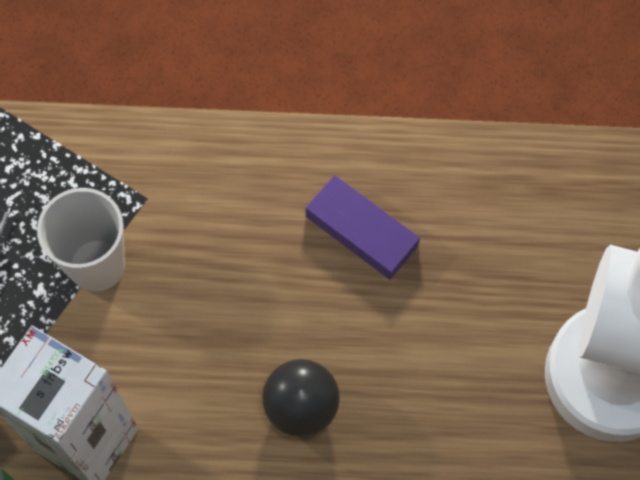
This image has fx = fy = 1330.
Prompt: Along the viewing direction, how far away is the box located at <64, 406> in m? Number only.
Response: 0.980

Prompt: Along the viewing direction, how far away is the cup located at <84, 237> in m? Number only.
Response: 1.214

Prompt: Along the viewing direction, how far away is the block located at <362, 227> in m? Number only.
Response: 1.210

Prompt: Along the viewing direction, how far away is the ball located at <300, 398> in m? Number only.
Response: 1.109

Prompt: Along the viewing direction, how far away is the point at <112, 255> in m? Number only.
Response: 1.133

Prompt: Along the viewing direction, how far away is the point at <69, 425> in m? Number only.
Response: 0.975

